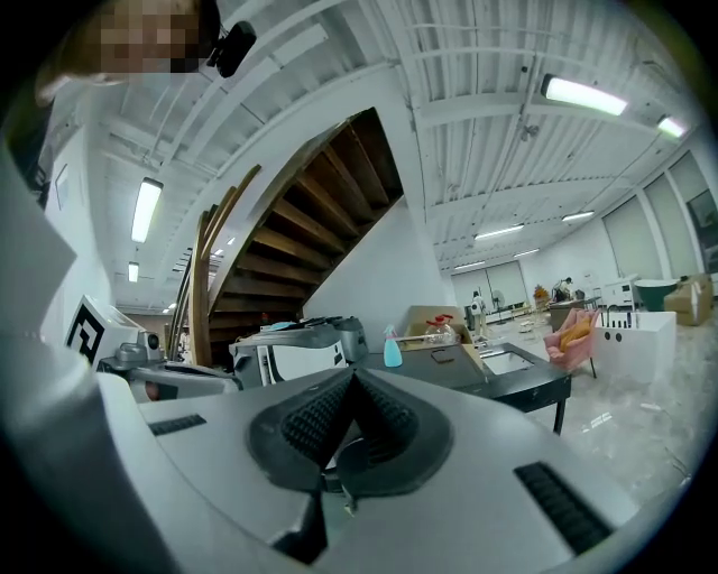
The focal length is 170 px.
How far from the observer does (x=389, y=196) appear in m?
2.04

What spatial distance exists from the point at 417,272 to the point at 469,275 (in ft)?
14.16

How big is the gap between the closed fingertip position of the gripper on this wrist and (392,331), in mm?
738

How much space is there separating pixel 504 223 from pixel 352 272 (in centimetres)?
397.3

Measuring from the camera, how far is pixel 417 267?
2.03m

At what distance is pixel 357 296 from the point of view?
2.14m

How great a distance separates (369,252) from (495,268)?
16.161 ft

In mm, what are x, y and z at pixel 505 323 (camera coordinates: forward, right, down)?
(4748, 5120, 1401)

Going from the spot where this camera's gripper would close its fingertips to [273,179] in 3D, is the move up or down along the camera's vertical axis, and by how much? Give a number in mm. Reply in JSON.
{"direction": "up", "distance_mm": 835}

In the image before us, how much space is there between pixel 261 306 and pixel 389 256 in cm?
169.0

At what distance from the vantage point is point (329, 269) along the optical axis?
2258 millimetres

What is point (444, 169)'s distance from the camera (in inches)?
68.96

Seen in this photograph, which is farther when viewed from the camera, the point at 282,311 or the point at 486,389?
the point at 282,311

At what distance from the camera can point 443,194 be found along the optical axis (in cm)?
227.6

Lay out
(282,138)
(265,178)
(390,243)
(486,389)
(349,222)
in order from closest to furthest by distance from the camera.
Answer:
(486,389) < (282,138) < (265,178) < (349,222) < (390,243)

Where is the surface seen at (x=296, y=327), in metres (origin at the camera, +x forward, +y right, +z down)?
(1.013, -0.398, 0.281)

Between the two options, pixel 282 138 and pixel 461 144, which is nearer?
pixel 282 138

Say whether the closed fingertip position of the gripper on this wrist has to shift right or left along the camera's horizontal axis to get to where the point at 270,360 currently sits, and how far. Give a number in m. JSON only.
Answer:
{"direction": "left", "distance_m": 0.485}

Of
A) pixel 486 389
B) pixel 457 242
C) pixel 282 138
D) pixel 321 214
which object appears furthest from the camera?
pixel 457 242

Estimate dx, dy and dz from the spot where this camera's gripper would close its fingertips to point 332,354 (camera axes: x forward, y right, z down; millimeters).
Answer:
(872, -158, 384)

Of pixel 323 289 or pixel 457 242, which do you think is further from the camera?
pixel 457 242

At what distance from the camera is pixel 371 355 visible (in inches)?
39.51

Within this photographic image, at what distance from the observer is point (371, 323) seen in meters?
2.05

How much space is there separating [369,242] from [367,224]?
237mm

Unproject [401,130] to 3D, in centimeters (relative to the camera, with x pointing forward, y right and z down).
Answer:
(102.3, 32.3, -119.3)

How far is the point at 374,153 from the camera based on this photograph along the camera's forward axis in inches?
54.97

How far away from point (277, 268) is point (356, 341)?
1.09 metres
